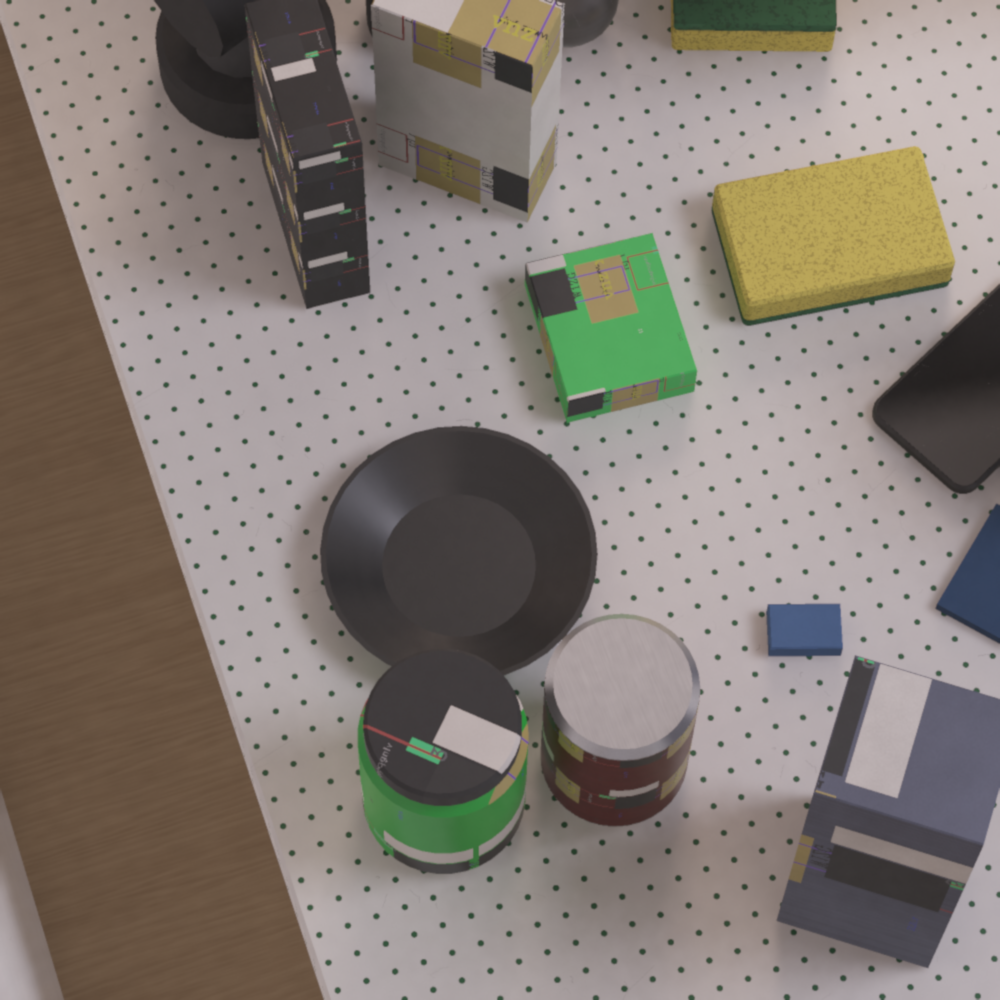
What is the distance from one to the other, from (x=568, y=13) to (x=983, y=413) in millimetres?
309

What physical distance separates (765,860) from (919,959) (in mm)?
91

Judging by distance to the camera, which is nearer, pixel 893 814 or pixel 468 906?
pixel 893 814

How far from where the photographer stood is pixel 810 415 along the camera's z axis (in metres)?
1.825

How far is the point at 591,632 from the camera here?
1.658 meters

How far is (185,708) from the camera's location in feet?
7.898

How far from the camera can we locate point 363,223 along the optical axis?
5.828 ft

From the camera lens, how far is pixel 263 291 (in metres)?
1.851

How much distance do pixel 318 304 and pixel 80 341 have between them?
0.704 m

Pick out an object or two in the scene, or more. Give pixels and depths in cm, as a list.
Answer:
- jar (443, 761): 162.6 cm
- can (618, 719): 164.1 cm

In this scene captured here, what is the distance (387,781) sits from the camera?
1629 millimetres

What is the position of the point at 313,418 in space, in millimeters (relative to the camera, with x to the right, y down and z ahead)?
(-98, -43, 1822)

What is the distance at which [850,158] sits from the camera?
1.857 m

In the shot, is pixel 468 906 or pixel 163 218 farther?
pixel 163 218

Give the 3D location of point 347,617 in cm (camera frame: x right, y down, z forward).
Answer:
(-7.7, 5.9, 175.6)

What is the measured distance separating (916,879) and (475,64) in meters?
0.464

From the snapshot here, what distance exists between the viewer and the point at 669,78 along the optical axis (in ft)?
6.249
